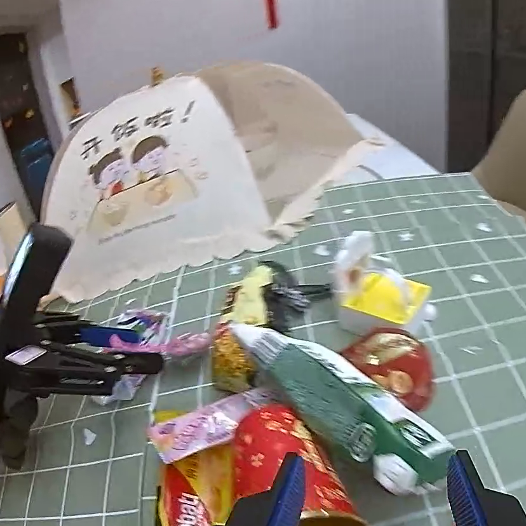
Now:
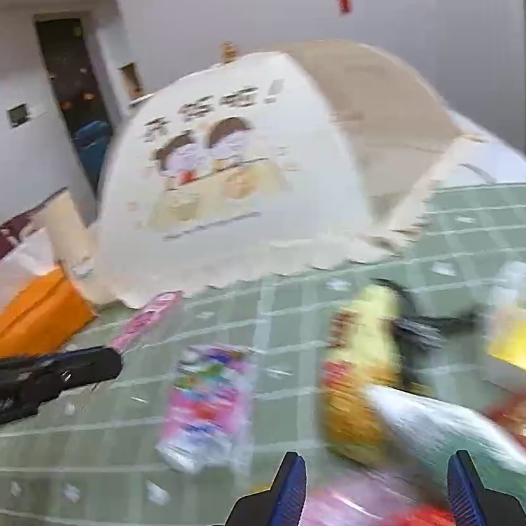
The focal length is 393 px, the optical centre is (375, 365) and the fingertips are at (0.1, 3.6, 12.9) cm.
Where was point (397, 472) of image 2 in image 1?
[259, 390]
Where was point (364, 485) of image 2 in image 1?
[238, 401]
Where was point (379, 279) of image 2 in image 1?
[265, 261]
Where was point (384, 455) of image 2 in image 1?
[251, 379]
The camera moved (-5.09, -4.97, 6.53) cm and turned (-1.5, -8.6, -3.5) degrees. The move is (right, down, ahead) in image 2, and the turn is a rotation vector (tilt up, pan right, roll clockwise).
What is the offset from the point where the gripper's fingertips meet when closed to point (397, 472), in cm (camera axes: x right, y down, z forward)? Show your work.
In image 1: (259, 390)
Lens distortion: small
Corrected for the turn = (259, 390) rotated by (1.5, 8.6, 3.5) degrees = (320, 374)
Parallax in y = 374 - 472 = -98 px
Pixels from centre = 374 - 365 = 9 px
Depth = (focal length * move down - pixels from centre * move ahead) / parallax = (393 * (-4.97) - 9 * 6.53) / (-98) = (-1953.21 - 58.77) / (-98) = -2011.98 / (-98) = 20.5 cm
Right of the camera: about 1.2 cm
Down from the camera: about 5.8 cm
From the fingertips = (right, down, depth) - fingertips = (1.2, 5.8, 20.5) - (0.1, 3.6, 12.9) = (1.1, 2.2, 7.6) cm
Would the fingertips close on that exact spot? no
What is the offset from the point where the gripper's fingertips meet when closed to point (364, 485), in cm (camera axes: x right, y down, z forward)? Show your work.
In image 1: (238, 401)
Lens distortion: small
Corrected for the turn = (238, 401) rotated by (1.5, 8.6, 3.5) degrees = (300, 383)
Parallax in y = 383 - 485 = -102 px
Pixels from centre = 383 - 365 = 18 px
Depth = (focal length * move down - pixels from centre * move ahead) / parallax = (393 * (-4.97) - 18 * 6.53) / (-102) = (-1953.21 - 117.54) / (-102) = -2070.75 / (-102) = 20.3 cm
Right of the camera: about -0.6 cm
Down from the camera: about 6.4 cm
From the fingertips = (right, down, depth) - fingertips = (-0.6, 6.4, 20.3) - (0.1, 3.6, 12.9) = (-0.7, 2.8, 7.4) cm
Would the fingertips close on that exact spot? no
